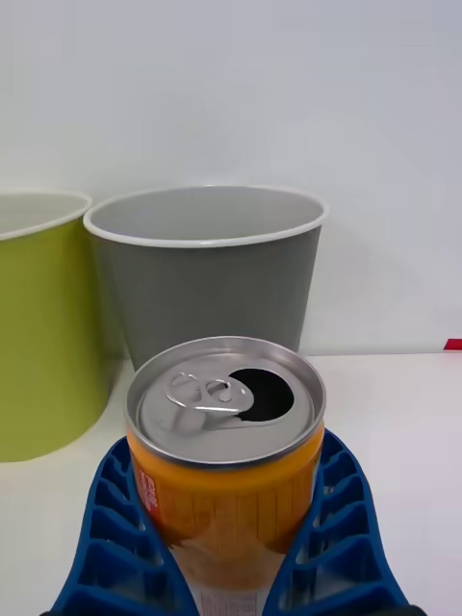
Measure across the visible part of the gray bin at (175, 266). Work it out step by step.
Actual size ~ 16.9 cm
Edge pixels: (107, 284), (314, 260)
Size in pixels = sqrt((314 - 107)**2 + (284 - 260)**2) = 208 px
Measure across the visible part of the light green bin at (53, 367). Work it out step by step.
Actual size ~ 27.6 cm
Edge pixels: (53, 191), (53, 449)
Size in pixels = 449 - 191 = 258 px
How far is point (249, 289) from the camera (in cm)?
27.3
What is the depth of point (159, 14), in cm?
35.1
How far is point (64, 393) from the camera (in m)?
0.367
